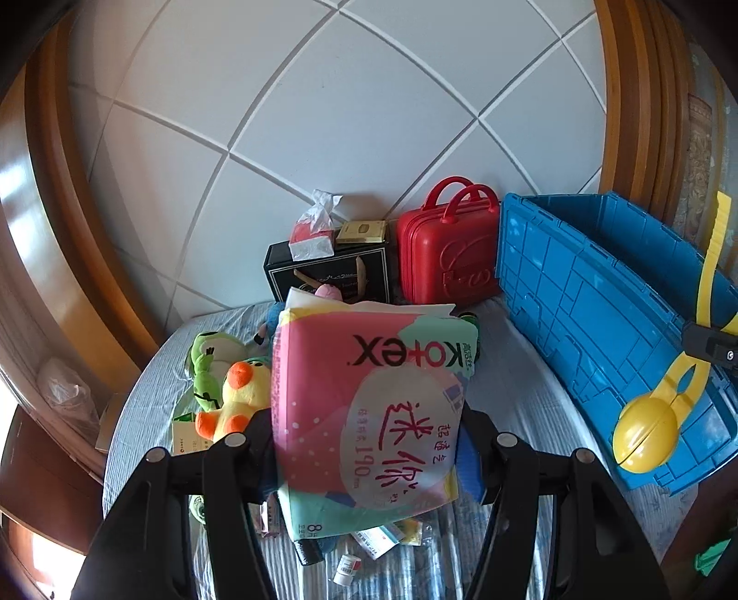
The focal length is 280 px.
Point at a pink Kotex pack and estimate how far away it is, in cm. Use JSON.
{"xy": [367, 390], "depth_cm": 8.0}
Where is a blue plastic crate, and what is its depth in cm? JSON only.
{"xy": [605, 332], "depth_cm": 29.2}
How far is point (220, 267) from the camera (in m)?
0.710
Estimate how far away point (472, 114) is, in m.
0.525
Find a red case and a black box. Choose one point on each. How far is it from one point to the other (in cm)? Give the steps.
Red case: pixel (447, 246), depth ≈ 52.5 cm
Black box: pixel (336, 269), depth ≈ 61.5 cm
Offset in the image plane ≈ 22.4 cm
Depth offset = 61.5 - 52.5 = 9.0 cm
Total distance = √(offset in the image plane² + depth offset²) = √(22.4² + 9.0²) = 24.1 cm
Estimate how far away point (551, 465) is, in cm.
6.4
